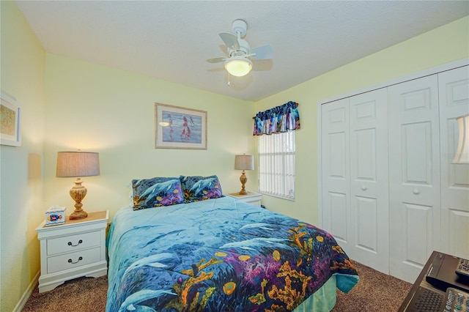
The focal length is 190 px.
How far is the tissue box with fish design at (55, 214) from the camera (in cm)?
192.2
